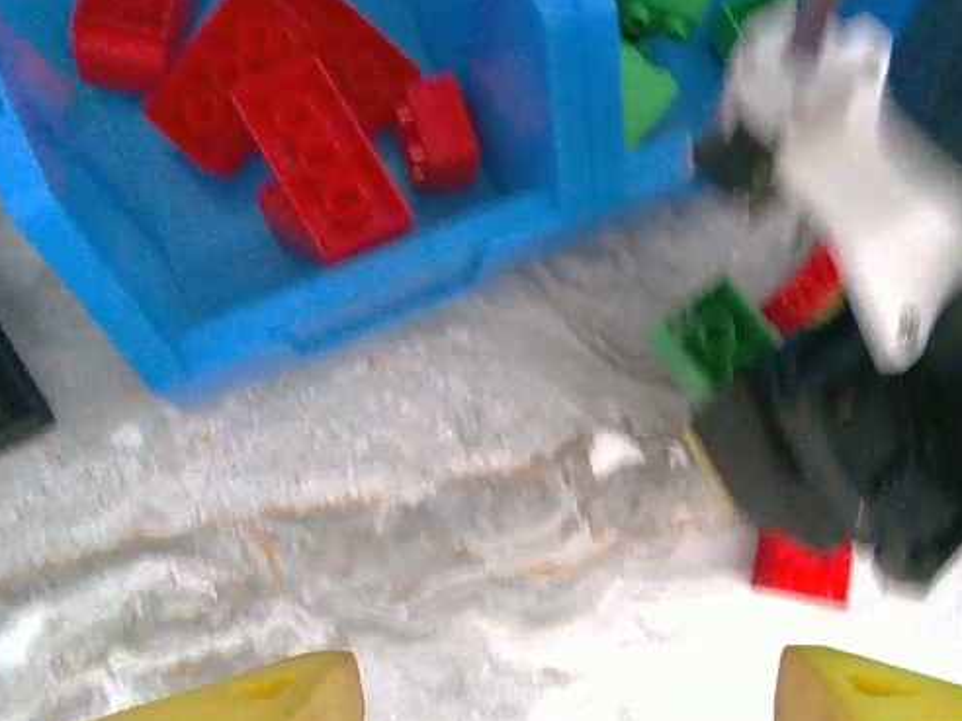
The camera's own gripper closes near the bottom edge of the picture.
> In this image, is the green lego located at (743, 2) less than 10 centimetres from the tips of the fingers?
no
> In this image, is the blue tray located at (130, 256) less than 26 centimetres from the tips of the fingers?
yes
